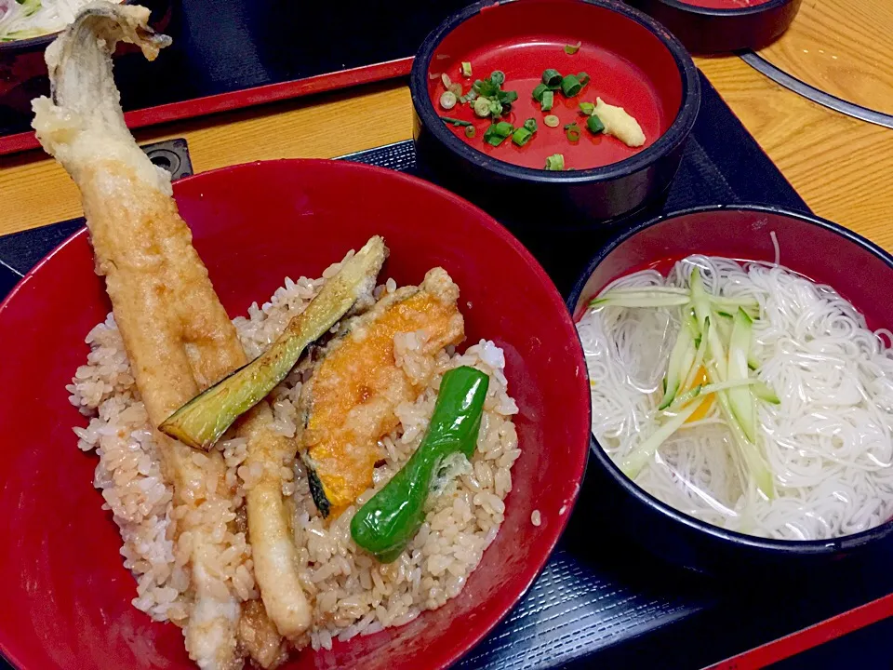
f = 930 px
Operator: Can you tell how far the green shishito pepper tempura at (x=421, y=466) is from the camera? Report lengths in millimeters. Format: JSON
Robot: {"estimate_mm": 259}
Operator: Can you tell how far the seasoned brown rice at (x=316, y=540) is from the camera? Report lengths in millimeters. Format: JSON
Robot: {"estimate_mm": 258}
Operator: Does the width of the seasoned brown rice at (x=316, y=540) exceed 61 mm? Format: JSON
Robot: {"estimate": true}
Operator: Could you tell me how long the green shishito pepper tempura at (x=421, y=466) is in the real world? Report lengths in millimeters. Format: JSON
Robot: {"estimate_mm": 59}
